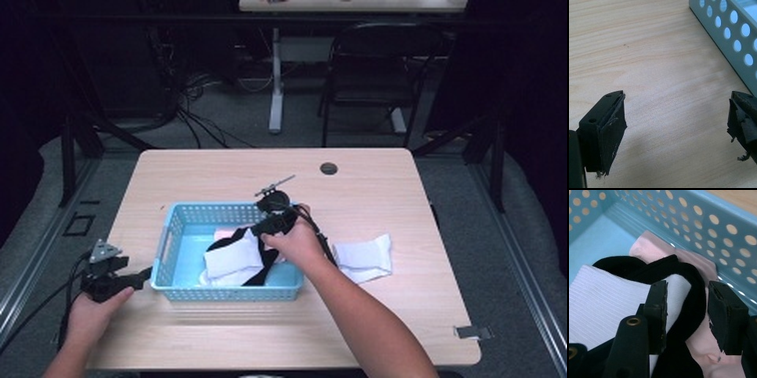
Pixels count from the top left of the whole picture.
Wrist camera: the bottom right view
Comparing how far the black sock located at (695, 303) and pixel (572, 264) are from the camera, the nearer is the black sock located at (695, 303).
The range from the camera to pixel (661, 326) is 76 millimetres.
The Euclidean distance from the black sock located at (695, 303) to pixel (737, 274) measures 51 millimetres.
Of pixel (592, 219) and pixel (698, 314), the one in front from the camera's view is pixel (698, 314).
